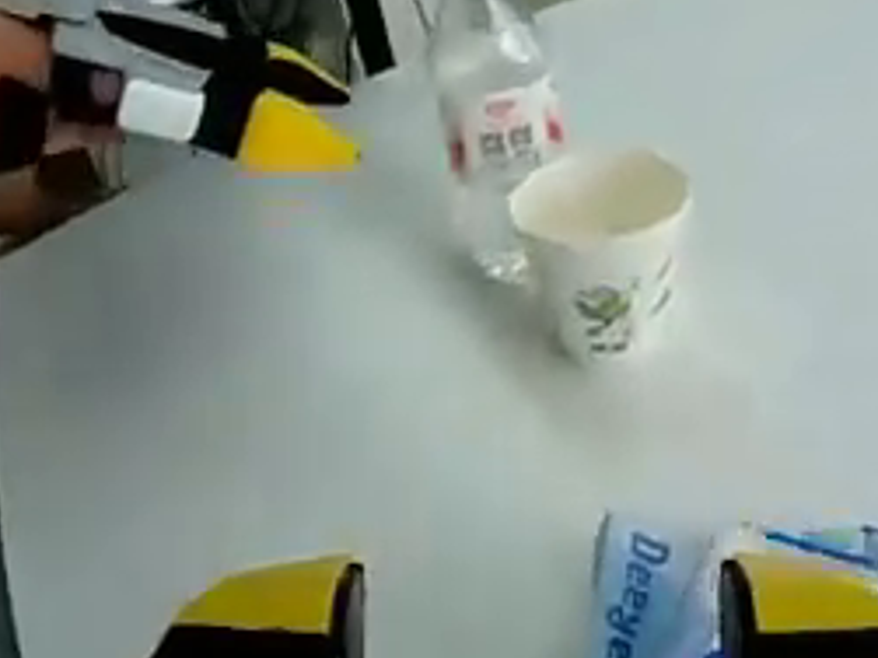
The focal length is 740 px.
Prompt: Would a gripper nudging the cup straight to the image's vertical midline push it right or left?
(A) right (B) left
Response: B

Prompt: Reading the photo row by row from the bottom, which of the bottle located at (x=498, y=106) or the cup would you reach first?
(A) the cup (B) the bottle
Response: A

